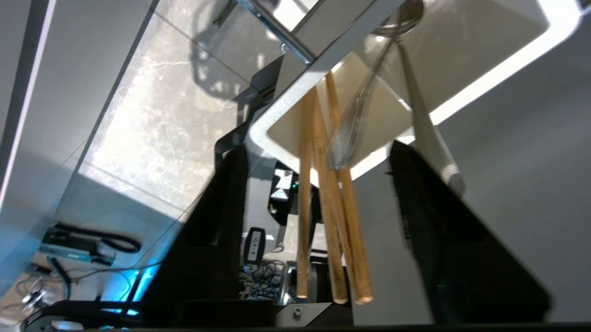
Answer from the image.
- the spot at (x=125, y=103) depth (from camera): 85.3 cm
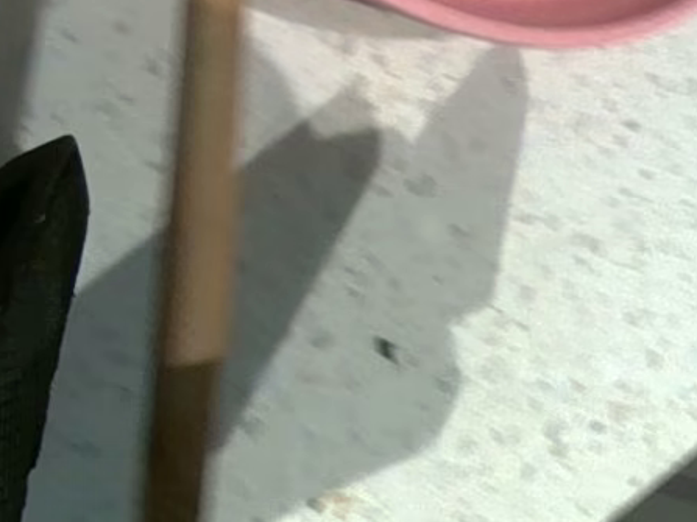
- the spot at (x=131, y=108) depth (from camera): 14.6 cm
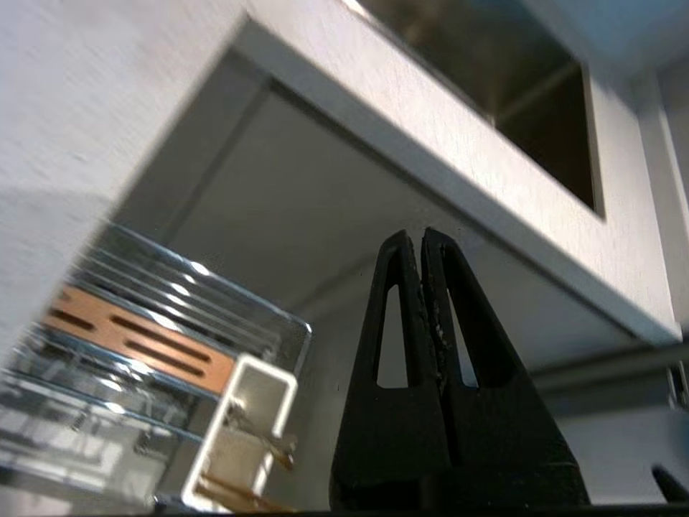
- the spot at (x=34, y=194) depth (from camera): 26.5 cm
